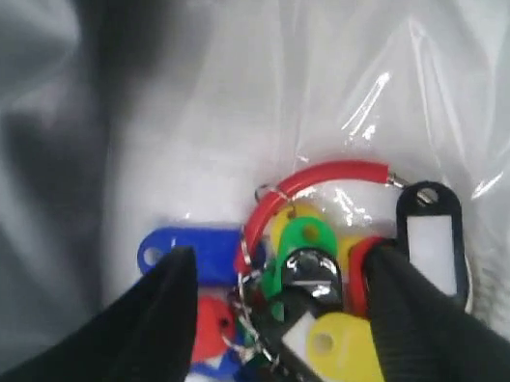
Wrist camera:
distance from fingertips to the key tags at (308,254) - 0.05 metres
